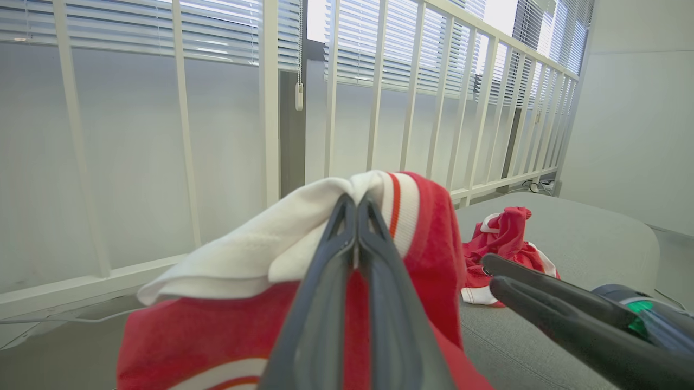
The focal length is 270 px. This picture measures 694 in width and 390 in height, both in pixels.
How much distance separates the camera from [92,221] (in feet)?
1.733

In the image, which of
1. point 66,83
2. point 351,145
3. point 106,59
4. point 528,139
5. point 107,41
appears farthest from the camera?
point 528,139

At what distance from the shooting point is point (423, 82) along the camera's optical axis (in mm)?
1147

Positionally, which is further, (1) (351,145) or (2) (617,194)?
(2) (617,194)

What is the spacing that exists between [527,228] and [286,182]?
79.7 centimetres

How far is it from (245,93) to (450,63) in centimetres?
91.6

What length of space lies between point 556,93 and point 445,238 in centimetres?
256.8

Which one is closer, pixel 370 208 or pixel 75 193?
pixel 370 208

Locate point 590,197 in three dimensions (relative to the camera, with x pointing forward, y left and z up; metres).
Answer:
(2.162, -2.054, -0.096)

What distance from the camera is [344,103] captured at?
1.008m

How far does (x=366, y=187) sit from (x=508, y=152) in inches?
82.60

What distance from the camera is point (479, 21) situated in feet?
3.772

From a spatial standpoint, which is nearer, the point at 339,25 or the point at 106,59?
the point at 106,59

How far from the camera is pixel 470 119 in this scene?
144.7cm

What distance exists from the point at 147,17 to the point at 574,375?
103.9 cm

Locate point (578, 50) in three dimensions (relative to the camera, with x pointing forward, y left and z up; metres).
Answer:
(2.122, -1.934, 1.148)

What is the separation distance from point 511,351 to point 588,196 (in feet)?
8.368

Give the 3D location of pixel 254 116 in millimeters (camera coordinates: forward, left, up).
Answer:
(913, 324, 245)

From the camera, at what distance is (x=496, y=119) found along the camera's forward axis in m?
1.578

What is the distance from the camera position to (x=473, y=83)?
53.66 inches

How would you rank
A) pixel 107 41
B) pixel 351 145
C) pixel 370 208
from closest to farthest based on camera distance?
pixel 370 208, pixel 107 41, pixel 351 145

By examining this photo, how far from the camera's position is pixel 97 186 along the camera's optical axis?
70.1 cm

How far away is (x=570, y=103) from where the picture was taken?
2219 millimetres
